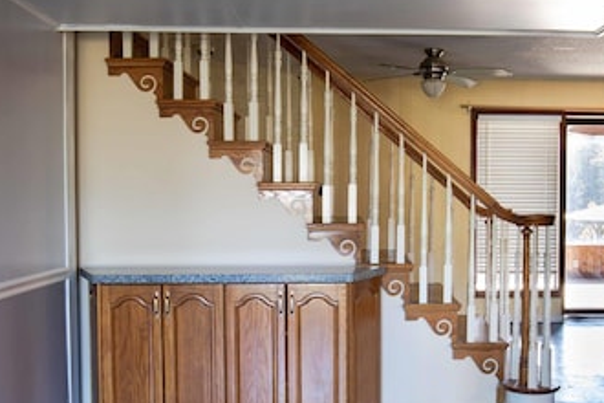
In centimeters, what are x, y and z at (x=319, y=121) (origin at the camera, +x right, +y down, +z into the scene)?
(17, -74, 688)

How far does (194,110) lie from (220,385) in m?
1.52

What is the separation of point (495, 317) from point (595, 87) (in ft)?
14.2

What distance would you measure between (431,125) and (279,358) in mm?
4281

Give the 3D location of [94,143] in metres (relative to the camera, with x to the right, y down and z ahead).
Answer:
(-1.16, -0.32, 4.36)

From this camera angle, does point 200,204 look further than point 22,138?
Yes

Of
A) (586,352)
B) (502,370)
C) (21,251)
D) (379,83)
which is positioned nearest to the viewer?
(21,251)

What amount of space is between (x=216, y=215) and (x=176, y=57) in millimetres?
911

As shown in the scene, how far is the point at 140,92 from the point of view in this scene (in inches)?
171

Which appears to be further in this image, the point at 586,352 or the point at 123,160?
the point at 586,352

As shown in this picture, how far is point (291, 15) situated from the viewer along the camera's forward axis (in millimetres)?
3658

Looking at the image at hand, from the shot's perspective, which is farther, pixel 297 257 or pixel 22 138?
pixel 297 257

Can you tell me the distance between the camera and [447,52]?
5510 millimetres

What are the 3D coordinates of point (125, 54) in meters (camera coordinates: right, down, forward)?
(-0.98, -0.83, 4.32)

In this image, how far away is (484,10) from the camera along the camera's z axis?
11.5 ft

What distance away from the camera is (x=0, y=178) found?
3.36 meters

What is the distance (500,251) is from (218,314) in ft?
5.51

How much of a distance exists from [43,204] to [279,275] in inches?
47.6

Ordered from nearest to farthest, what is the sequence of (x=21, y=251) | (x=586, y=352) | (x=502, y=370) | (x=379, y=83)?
(x=21, y=251) → (x=502, y=370) → (x=586, y=352) → (x=379, y=83)

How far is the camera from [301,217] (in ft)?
14.1

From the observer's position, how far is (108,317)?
3.96 meters

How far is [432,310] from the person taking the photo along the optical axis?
425 centimetres

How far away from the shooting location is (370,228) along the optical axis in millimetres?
4399
